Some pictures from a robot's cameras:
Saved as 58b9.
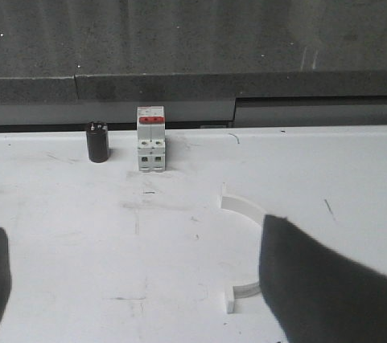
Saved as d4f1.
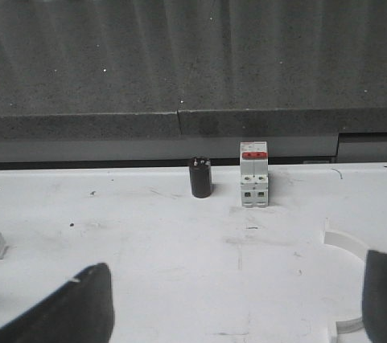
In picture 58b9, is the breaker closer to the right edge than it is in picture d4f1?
no
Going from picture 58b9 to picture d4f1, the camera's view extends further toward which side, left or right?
left
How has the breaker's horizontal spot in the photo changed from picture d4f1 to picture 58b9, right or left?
left
